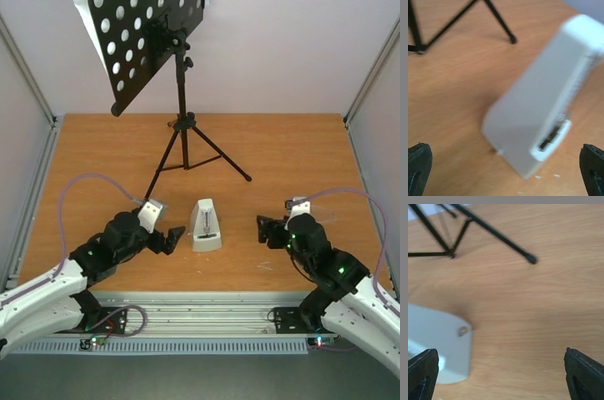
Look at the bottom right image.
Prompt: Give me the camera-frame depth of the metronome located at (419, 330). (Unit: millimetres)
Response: 201 millimetres

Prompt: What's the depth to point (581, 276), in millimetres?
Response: 306 millimetres

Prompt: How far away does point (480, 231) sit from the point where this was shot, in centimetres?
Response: 47 centimetres

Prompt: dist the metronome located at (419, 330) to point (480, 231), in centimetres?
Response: 37 centimetres

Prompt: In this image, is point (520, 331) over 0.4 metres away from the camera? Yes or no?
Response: No

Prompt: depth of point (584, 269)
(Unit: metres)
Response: 0.31 metres

